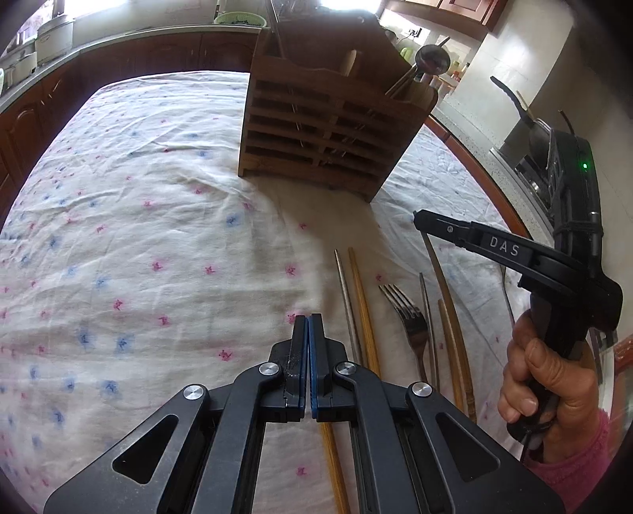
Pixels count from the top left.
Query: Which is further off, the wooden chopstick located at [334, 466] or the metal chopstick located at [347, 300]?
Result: metal chopstick
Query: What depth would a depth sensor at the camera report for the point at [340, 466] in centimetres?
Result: 10.9
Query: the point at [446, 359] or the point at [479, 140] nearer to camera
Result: point at [446, 359]
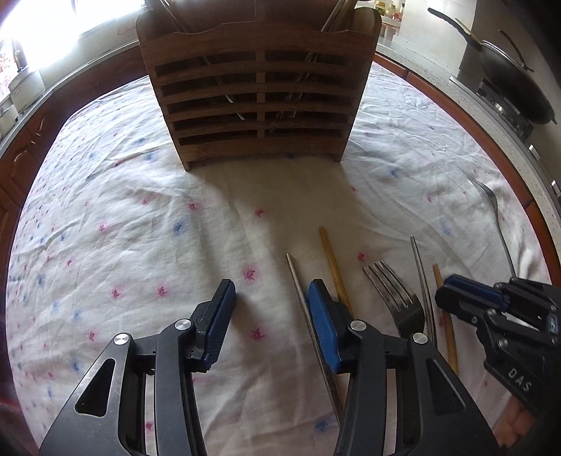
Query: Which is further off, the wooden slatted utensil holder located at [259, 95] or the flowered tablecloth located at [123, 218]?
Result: flowered tablecloth
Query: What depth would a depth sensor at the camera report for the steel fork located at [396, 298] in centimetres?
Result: 11.5
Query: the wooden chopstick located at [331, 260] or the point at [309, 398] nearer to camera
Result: point at [309, 398]
